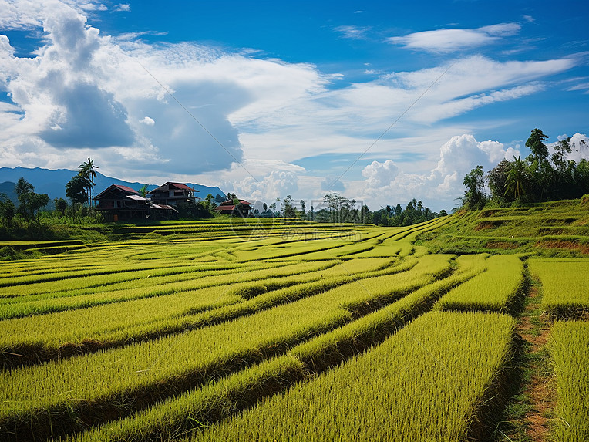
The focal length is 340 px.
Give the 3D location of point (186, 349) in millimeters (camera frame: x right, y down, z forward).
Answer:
(-1814, 2162, 5679)

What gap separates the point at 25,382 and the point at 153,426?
2.35 metres

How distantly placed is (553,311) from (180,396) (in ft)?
28.7

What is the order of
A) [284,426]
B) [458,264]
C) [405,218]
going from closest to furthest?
[284,426] < [458,264] < [405,218]

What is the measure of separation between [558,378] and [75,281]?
1370 centimetres

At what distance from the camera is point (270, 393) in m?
4.77

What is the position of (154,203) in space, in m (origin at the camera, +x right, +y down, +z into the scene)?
(-19.41, -2.43, 46.76)

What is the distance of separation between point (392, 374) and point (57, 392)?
452cm

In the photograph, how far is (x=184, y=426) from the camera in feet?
12.5

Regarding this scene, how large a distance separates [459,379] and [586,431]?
1399mm

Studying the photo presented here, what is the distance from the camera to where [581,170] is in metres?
32.2

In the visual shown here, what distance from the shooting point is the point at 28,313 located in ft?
26.3

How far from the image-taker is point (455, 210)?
41739 mm

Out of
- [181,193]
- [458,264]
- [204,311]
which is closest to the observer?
[204,311]

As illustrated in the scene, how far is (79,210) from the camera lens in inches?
1652

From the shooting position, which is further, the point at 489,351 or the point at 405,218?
the point at 405,218

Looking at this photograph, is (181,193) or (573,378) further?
(181,193)

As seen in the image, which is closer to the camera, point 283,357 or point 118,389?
point 118,389

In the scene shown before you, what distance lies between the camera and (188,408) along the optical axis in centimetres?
398

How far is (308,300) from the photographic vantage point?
958 cm

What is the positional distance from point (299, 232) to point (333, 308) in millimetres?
29004

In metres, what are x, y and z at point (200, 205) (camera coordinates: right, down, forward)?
(-13.19, -2.13, 47.03)

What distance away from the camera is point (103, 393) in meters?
4.29
